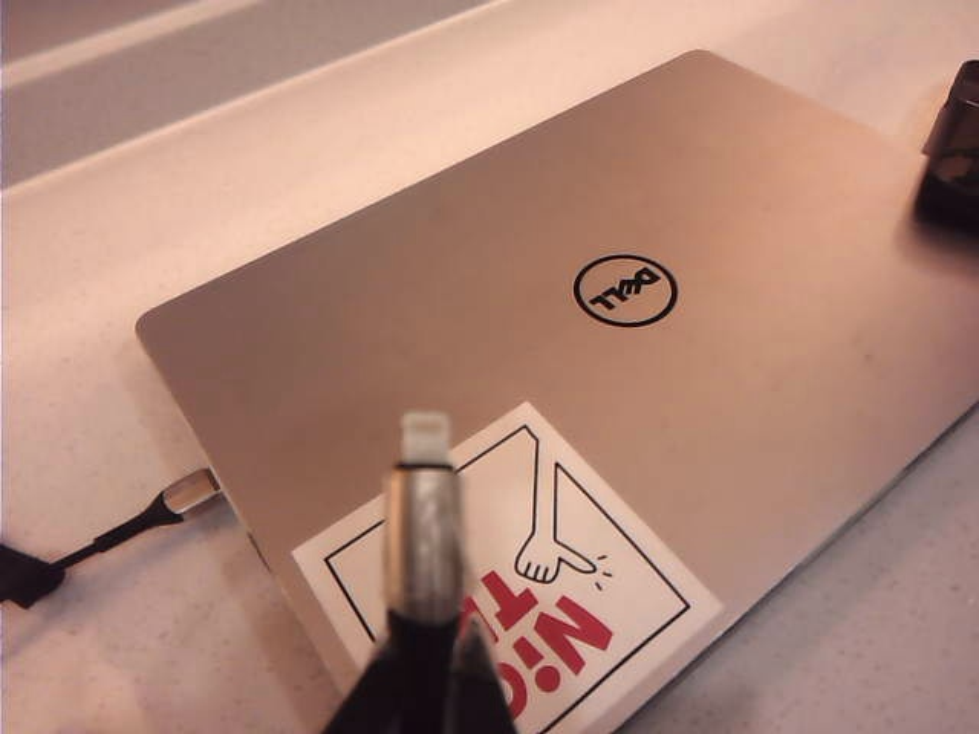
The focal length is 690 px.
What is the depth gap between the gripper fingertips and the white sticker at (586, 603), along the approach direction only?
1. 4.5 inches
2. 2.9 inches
2

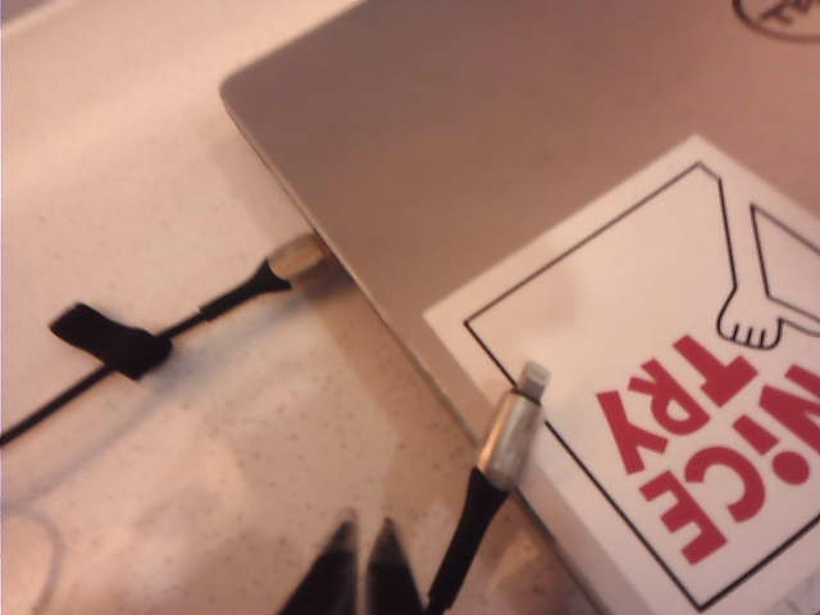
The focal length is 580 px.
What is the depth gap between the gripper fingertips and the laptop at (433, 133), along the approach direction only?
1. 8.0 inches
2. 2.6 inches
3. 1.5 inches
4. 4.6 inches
4

